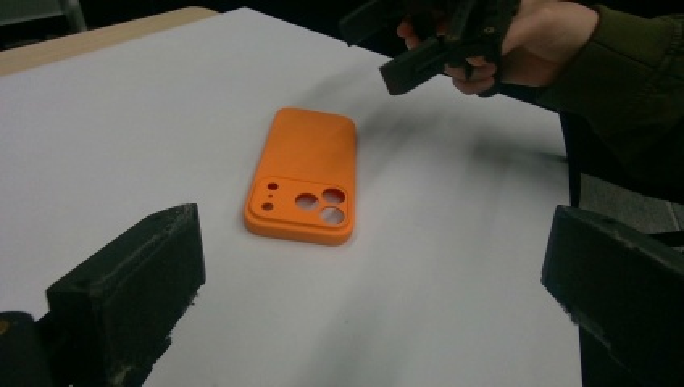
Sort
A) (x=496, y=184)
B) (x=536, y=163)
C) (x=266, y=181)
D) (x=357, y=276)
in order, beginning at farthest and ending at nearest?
(x=536, y=163) → (x=496, y=184) → (x=266, y=181) → (x=357, y=276)

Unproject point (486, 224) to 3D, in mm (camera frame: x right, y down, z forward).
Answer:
(115, 25, 280)

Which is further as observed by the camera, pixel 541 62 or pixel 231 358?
pixel 541 62

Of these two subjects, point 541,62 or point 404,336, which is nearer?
point 404,336

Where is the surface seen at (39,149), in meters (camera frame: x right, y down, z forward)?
(-0.222, -0.033, 0.255)

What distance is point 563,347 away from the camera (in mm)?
211

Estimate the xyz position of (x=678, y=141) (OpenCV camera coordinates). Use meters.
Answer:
(0.266, -0.042, 0.276)

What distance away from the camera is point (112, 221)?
0.221m

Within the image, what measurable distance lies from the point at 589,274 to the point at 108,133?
1.064 feet

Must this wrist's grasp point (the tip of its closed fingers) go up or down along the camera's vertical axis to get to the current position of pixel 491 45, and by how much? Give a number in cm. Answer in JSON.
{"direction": "up", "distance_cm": 9.6}

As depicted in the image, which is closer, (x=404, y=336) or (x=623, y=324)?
(x=623, y=324)

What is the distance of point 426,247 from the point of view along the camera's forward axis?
252 millimetres

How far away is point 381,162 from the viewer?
12.44 inches

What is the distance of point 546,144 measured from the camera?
392mm

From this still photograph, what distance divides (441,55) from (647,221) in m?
1.599

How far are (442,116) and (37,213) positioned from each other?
366mm

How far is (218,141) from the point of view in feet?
0.980

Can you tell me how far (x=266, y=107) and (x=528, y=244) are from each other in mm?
265

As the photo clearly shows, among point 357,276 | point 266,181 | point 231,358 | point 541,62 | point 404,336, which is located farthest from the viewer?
point 541,62

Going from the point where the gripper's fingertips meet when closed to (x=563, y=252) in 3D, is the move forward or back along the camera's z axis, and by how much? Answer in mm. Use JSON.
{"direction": "back", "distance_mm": 37}

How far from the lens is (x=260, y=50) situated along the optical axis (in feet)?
1.453

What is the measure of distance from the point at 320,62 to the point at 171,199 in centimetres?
28.1

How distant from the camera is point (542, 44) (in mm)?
263

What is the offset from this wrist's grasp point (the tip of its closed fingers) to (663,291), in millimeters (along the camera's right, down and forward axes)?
(44, 9, -56)

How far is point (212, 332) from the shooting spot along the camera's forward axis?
182 millimetres

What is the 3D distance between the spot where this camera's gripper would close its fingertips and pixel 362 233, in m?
0.140
